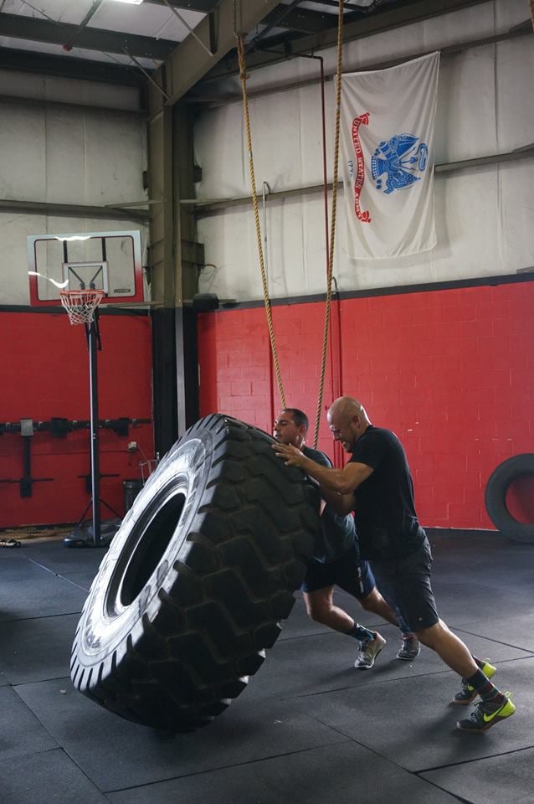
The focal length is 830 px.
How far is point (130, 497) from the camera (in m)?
9.695
